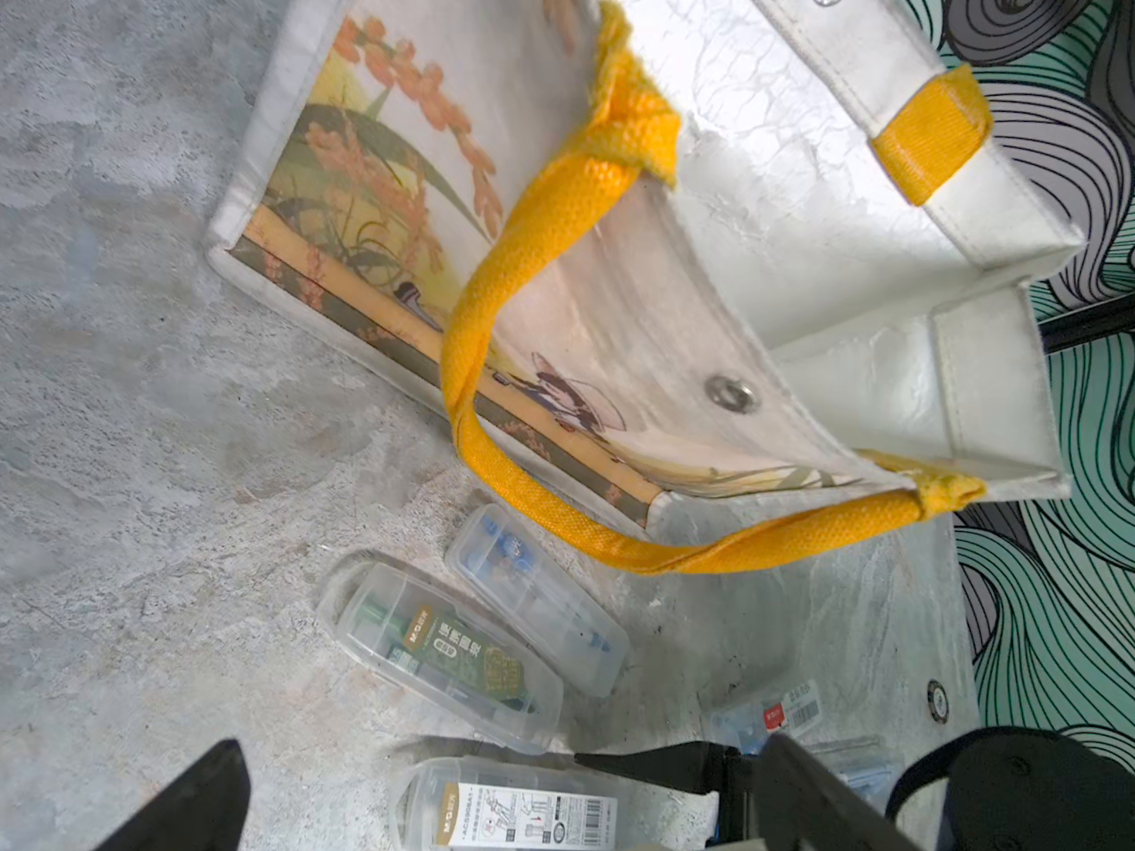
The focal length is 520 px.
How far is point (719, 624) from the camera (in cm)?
39.7
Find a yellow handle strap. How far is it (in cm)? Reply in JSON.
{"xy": [623, 144], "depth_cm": 10.1}
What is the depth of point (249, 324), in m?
0.26
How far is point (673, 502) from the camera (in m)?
0.40
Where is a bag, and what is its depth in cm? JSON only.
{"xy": [741, 404], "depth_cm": 13.7}
